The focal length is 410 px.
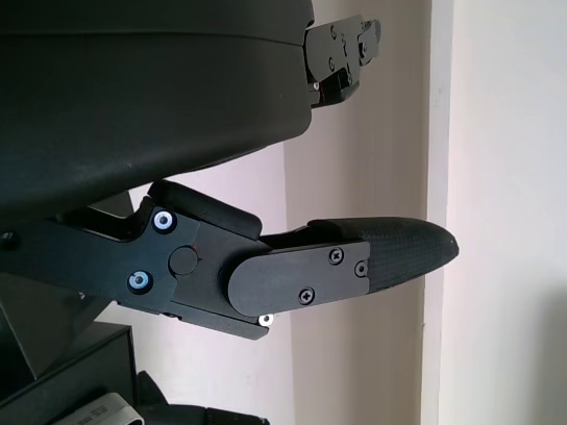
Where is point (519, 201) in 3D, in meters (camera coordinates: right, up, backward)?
(0.261, 0.012, -0.456)

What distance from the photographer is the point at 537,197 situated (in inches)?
17.75

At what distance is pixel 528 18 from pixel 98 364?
48.5cm

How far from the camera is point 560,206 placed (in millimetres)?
447

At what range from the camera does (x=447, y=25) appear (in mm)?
418

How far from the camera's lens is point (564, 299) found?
468mm

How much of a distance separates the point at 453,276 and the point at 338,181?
0.180 meters

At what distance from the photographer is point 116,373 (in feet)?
0.617

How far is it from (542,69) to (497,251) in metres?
0.200

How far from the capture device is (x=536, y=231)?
459 mm

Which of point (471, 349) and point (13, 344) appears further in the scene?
point (471, 349)

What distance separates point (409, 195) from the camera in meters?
0.481

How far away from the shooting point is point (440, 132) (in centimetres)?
44.4

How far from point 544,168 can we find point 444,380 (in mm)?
288

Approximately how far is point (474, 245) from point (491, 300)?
72mm

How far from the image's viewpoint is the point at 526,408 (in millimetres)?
510

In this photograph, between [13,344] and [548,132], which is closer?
[13,344]

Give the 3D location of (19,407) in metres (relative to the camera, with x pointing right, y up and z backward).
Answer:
(-0.093, -0.069, -0.140)

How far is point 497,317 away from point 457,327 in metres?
0.048

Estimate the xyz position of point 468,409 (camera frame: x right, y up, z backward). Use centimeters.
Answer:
(24.1, -25.7, -53.0)

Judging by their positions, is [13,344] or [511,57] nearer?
[13,344]
